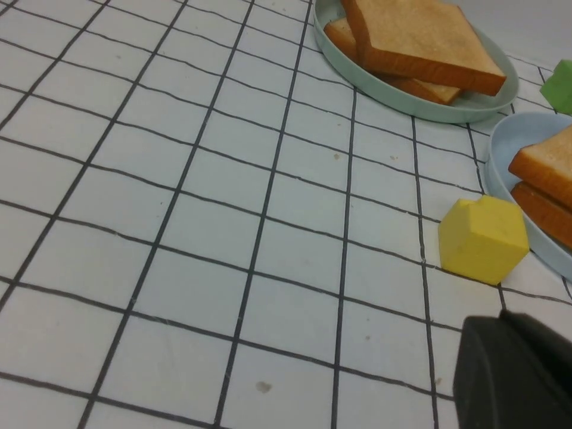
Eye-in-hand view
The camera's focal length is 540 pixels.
From the lens, the point at (282,286) is about 11in away.
The depth of the point at (281,99) is 15in.
In this image, the depth of the point at (373,198) is roughly 13in.
Between the point at (569,242) and the point at (143,278), the greater distance from the camera belongs to the point at (569,242).
